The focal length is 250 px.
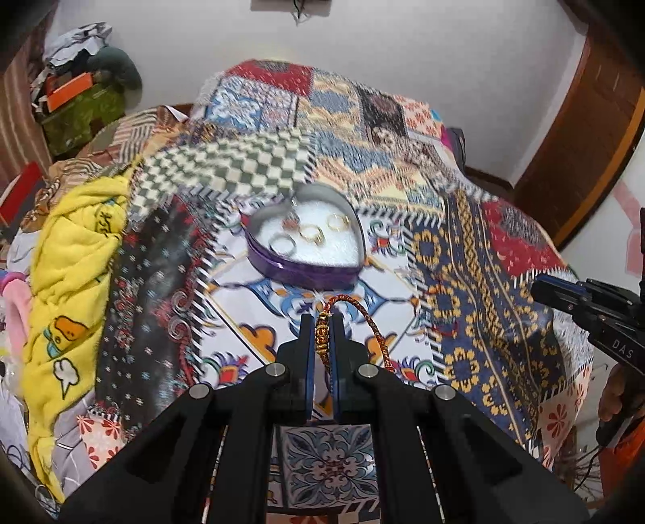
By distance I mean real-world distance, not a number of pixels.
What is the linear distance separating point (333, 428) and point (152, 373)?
0.485 ft

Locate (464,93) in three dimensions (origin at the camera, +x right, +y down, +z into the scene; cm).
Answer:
(93.6, -110.6, 116.8)

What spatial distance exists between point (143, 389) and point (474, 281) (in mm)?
355

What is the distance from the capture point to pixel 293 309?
189 millimetres

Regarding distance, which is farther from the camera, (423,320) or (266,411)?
(423,320)

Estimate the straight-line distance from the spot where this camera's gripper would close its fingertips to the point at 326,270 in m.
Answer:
0.067

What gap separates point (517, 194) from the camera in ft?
5.394

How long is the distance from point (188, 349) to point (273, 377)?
136mm

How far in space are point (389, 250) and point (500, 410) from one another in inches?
7.91

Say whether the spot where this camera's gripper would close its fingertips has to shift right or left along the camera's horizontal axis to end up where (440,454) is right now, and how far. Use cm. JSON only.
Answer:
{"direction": "right", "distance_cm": 3.3}

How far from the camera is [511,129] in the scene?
132.7 centimetres

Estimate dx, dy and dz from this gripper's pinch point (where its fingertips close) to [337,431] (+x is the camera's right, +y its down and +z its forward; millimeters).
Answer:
(9, 76, 2)

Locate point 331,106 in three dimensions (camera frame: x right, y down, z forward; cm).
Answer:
(2.0, -40.9, 57.0)

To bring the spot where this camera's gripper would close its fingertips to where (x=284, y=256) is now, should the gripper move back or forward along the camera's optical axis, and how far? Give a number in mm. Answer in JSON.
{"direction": "forward", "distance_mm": 56}

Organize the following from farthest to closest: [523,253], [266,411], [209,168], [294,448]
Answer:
1. [523,253]
2. [209,168]
3. [294,448]
4. [266,411]

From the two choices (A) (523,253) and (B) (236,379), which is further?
(A) (523,253)

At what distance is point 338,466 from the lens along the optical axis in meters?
0.118

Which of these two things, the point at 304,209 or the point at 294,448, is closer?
the point at 294,448

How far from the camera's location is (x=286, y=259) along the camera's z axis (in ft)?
0.609

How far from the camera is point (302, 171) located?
279mm

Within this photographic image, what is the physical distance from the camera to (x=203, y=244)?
0.694ft

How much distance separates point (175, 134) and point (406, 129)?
2.020 ft

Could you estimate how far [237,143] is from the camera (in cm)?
29.0

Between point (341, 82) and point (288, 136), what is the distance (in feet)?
1.645

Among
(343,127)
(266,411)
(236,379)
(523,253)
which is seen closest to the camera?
(266,411)

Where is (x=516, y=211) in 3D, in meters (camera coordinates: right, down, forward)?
(0.337, -0.085, 0.330)

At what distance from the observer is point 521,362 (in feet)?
0.632
